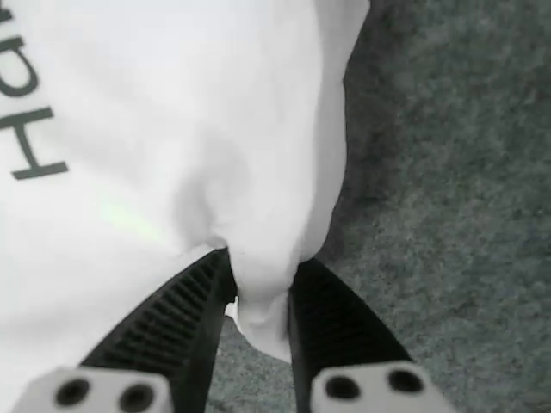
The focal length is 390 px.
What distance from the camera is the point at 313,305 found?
0.102m

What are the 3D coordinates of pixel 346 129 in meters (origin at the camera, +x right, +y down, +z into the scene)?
(0.021, -0.020, 0.108)

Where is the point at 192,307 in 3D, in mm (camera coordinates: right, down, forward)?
(-20, 27, 100)

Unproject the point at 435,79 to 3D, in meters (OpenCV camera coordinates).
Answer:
(0.042, -0.032, 0.101)

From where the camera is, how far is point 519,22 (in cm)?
9.3

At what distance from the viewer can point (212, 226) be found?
12.1 cm

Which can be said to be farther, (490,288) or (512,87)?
(490,288)

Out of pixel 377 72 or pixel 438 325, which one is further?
pixel 438 325

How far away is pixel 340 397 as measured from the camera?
7.4 cm

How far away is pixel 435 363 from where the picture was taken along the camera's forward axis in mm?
151

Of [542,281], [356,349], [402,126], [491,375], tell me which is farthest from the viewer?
[491,375]

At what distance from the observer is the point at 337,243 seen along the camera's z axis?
0.127 meters

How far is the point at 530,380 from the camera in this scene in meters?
0.153

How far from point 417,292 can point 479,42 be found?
80 mm

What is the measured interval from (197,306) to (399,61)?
3.18 inches

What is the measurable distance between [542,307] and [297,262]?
0.294 feet

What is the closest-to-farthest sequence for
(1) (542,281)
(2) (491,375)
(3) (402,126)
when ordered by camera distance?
(3) (402,126) < (1) (542,281) < (2) (491,375)

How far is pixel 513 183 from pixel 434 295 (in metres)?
0.045

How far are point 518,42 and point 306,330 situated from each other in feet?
0.285

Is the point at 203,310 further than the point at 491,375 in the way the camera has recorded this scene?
No

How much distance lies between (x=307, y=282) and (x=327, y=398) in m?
0.042

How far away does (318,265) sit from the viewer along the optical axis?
119 millimetres

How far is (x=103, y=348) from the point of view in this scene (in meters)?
0.085
